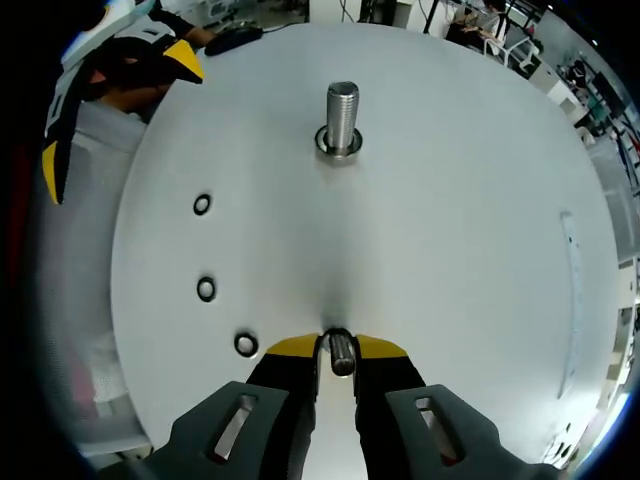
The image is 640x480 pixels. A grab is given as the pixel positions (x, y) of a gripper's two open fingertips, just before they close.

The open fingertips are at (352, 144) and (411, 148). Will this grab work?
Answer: No

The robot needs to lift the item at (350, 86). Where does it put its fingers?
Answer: [[311, 122], [369, 126]]

